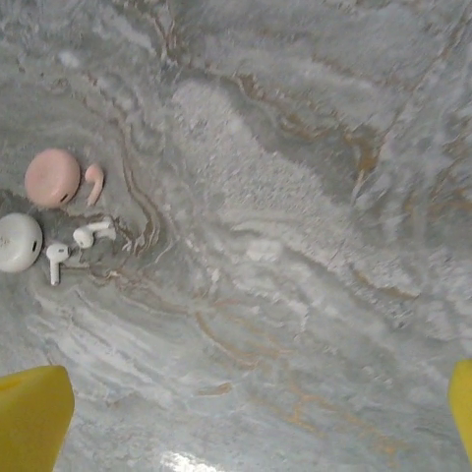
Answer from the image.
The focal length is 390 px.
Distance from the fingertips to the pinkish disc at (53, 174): 279 millimetres.
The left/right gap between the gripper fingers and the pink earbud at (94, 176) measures 128 millimetres left.
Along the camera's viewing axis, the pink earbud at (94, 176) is 302 millimetres out.
